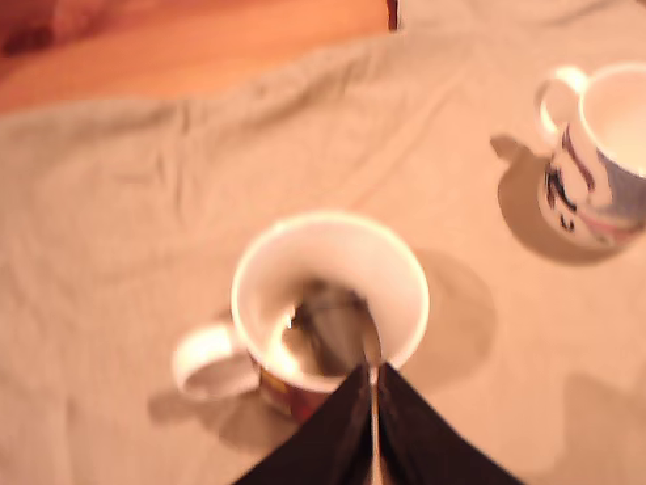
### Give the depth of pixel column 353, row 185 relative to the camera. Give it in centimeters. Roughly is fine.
37 cm.

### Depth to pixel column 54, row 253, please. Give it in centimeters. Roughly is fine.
33 cm.

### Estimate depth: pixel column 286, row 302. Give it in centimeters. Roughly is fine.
30 cm.

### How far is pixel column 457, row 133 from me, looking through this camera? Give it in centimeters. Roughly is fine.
40 cm.

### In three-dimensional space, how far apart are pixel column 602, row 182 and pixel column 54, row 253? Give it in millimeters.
296 mm.

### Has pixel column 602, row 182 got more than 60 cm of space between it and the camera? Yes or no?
No.

